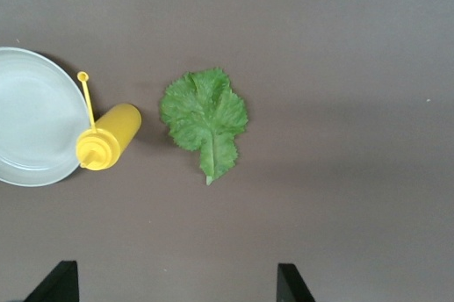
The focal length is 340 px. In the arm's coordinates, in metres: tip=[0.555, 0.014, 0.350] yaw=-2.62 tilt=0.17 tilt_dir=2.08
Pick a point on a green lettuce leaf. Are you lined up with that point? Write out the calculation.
Green lettuce leaf: at (206, 116)
Where the gripper would land: (193, 125)
Error right in the picture ~ 0.019 m
Error up in the picture ~ 0.013 m
Picture right, in the arm's axes = (cos(yaw), sin(yaw)) = (cos(-2.62), sin(-2.62)) = (-0.867, -0.498)
Picture up, in the arm's axes = (-sin(yaw), cos(yaw)) = (0.498, -0.867)
Move = error right * picture right + error up * picture up = 0.019 * (-0.867, -0.498) + 0.013 * (0.498, -0.867) = (-0.010, -0.021) m
Target = tip + move = (0.555, 0.014) + (-0.010, -0.021) = (0.545, -0.007) m
Length of the move = sqrt((-0.010)**2 + (-0.021)**2) = 0.023 m
Lined up (within 0.02 m)? 0.023 >= 0.02, so no
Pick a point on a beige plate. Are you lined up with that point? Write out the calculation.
Beige plate: at (7, 114)
Where the gripper would land: (193, 125)
Error right in the picture ~ -0.267 m
Error up in the picture ~ 0.016 m
Picture right, in the arm's axes = (cos(yaw), sin(yaw)) = (cos(-2.62), sin(-2.62)) = (-0.867, -0.498)
Picture up, in the arm's axes = (-sin(yaw), cos(yaw)) = (0.498, -0.867)
Move = error right * picture right + error up * picture up = -0.267 * (-0.867, -0.498) + 0.016 * (0.498, -0.867) = (0.239, 0.119) m
Target = tip + move = (0.555, 0.014) + (0.239, 0.119) = (0.794, 0.133) m
Length of the move = sqrt(0.239**2 + 0.119**2) = 0.267 m
Lined up (within 0.02 m)? 0.267 >= 0.02, so no
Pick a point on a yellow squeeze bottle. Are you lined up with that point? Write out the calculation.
Yellow squeeze bottle: at (109, 137)
Where the gripper would land: (193, 125)
Error right in the picture ~ -0.086 m
Error up in the picture ~ 0.015 m, after correcting for the viewing angle (in raw pixels, the point is below the landing spot)
Picture right, in the arm's axes = (cos(yaw), sin(yaw)) = (cos(-2.62), sin(-2.62)) = (-0.867, -0.498)
Picture up, in the arm's axes = (-sin(yaw), cos(yaw)) = (0.498, -0.867)
Move = error right * picture right + error up * picture up = -0.086 * (-0.867, -0.498) + 0.015 * (0.498, -0.867) = (0.082, 0.030) m
Target = tip + move = (0.555, 0.014) + (0.082, 0.030) = (0.637, 0.044) m
Length of the move = sqrt(0.082**2 + 0.030**2) = 0.087 m
Lined up (within 0.02 m)? 0.087 >= 0.02, so no
